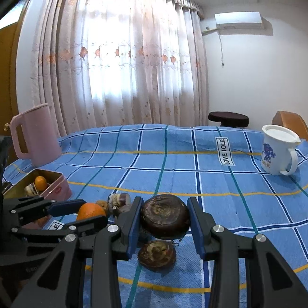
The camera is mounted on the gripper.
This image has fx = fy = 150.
What's the distance to the worktop seen at (245, 213) from the camera position?
A. 11.0 cm B. 17.2 cm
-> B
What's the spatial distance between the worktop seen at (245, 213) and the chestnut seen at (164, 217)?
A. 10.4 cm B. 15.6 cm
-> B
Find the distance between the chestnut seen at (164, 217) and the camera.
A. 5.9 cm B. 9.5 cm
-> B
distance camera the surface at (103, 201)
A. 63.9 cm B. 36.9 cm C. 21.3 cm D. 110.8 cm
-> C
I'd like the distance from the camera to the surface at (216, 253).
A. 3.9 cm B. 5.8 cm
-> B
Who's farther from the camera here, the surface at (229, 107) or the surface at (199, 146)?
A. the surface at (229, 107) B. the surface at (199, 146)
-> A
If I'm looking through this camera, how far away is the surface at (179, 207)?
A. 6.0 cm B. 3.6 cm C. 2.2 cm D. 10.0 cm
-> D
Who is nearer to the camera, the surface at (218, 93) or the surface at (108, 141)?
A. the surface at (218, 93) B. the surface at (108, 141)
-> B
